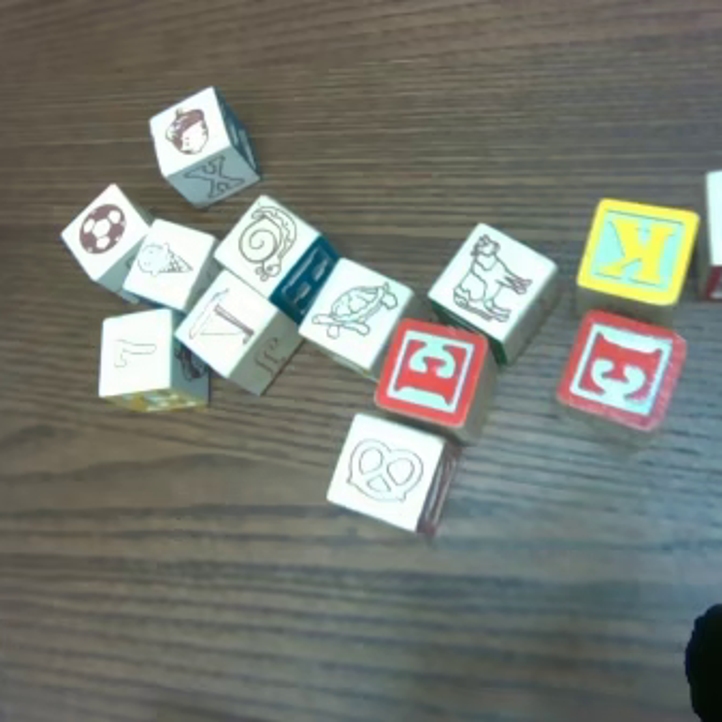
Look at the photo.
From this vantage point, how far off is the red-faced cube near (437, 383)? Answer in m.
~0.215 metres
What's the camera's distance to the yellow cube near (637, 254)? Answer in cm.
~20.7 centimetres
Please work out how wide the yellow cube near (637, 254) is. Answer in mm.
~29 millimetres
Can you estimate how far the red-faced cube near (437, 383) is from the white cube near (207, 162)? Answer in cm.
~13.2 centimetres
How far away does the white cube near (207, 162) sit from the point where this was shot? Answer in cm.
~27.1 centimetres
